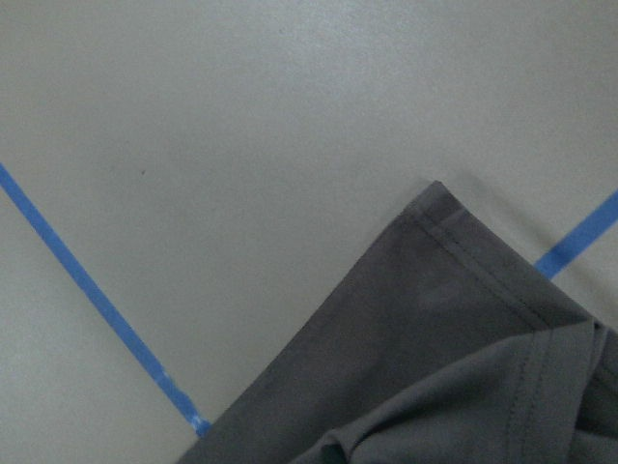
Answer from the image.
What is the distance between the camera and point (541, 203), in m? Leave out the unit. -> 0.206
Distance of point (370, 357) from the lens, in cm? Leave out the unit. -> 22.2
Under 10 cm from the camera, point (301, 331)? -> no
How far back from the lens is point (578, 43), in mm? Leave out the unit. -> 204
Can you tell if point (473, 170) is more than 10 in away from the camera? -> no
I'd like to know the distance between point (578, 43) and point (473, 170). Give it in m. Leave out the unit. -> 0.074
